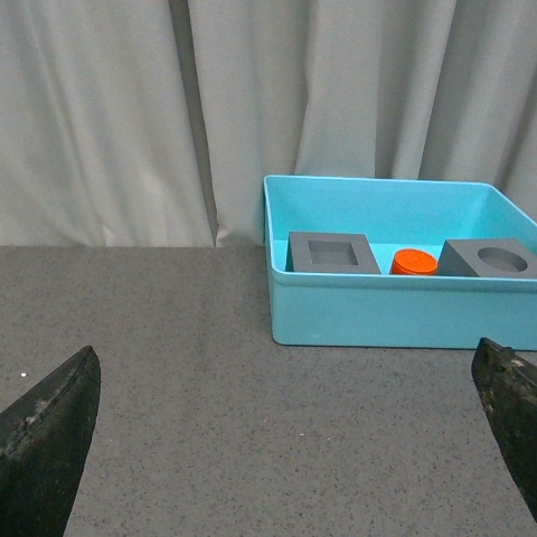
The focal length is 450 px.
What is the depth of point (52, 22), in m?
0.487
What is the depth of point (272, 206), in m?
0.630
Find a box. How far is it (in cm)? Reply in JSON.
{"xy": [359, 310], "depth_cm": 44.7}
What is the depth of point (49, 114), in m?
0.554
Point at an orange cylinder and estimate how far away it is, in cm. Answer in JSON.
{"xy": [412, 262], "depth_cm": 52.3}
